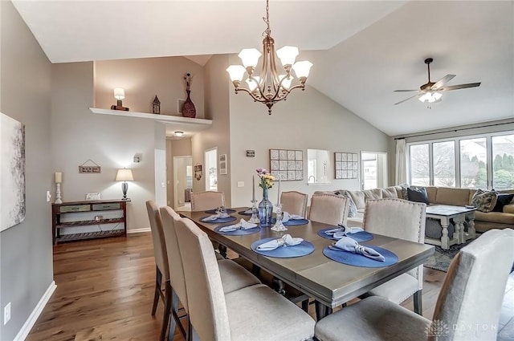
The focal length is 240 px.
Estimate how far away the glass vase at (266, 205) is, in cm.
217.4
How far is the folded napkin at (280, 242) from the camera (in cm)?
152.0
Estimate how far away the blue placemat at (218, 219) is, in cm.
241.7
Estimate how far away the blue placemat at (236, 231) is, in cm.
192.7
